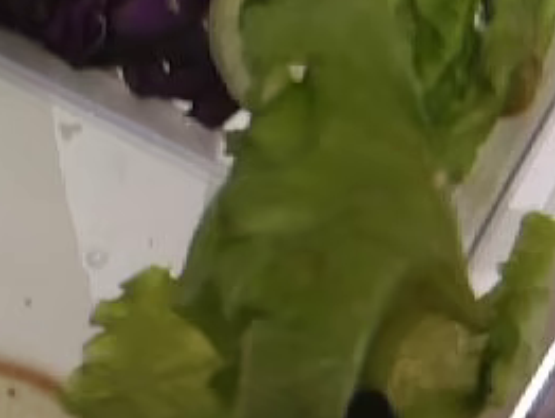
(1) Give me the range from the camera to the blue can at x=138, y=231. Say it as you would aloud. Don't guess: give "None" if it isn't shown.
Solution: None
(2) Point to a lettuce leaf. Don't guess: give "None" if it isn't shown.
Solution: x=331, y=251
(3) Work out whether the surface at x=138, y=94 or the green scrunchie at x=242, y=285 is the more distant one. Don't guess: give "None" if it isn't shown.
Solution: None
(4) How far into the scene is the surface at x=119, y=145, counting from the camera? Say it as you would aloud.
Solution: thirty-one centimetres
